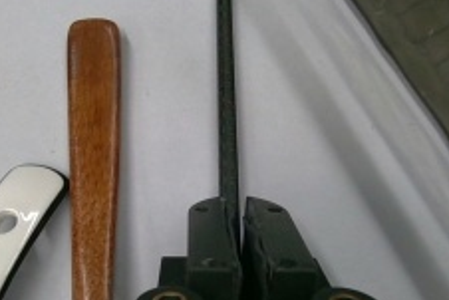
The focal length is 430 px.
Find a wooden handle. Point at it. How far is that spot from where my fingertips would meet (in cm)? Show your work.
Where the fingertips would meet: at (224, 225), depth ≈ 11.2 cm
Wooden handle: at (92, 34), depth ≈ 12.7 cm
Forward = object depth − fingertip depth = 12.7 − 11.2 = 1.5 cm
Right of the fingertips ≈ -3.8 cm
Down from the fingertips ≈ -5.5 cm
Distance = √(forward² + right² + down²) = √(1.5² + (-3.8)² + (-5.5)²) = 6.9 cm
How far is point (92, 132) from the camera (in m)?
0.119
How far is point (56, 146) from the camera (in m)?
0.123
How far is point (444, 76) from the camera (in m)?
0.112
